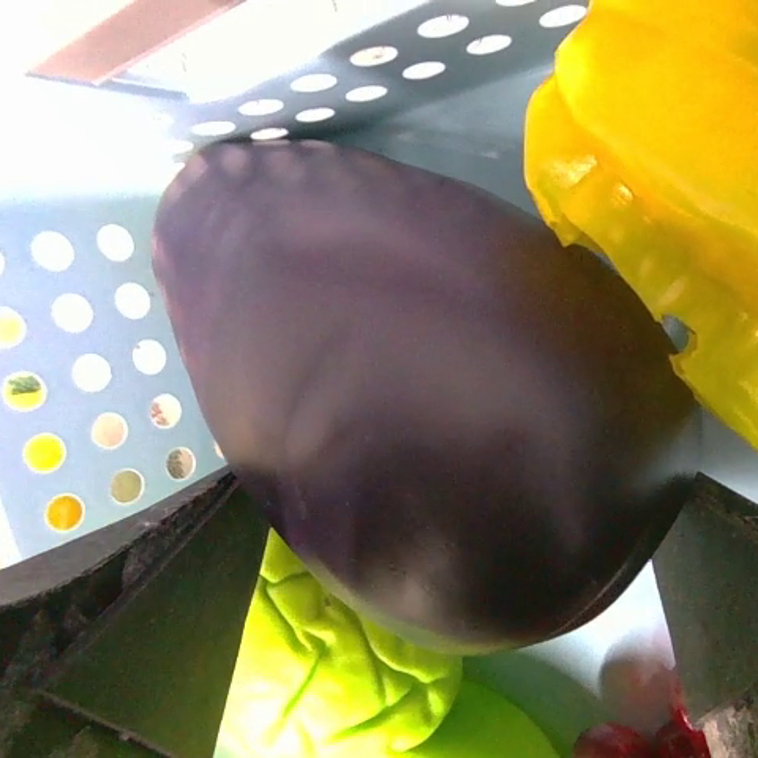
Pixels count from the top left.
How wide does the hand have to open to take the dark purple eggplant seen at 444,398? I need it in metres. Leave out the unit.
0.064
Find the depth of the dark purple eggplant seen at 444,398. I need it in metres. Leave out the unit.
0.094
